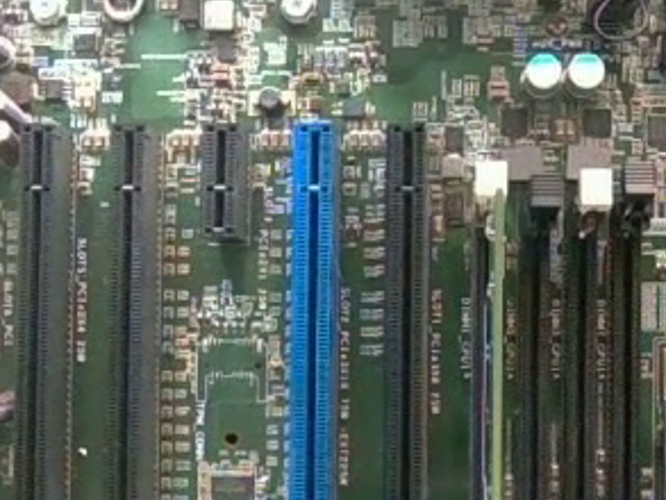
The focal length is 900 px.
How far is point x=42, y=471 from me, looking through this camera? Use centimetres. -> 20.5cm
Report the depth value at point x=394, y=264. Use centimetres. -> 20.1cm
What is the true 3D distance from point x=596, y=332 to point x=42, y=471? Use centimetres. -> 12.8cm
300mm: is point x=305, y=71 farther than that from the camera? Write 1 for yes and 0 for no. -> 0
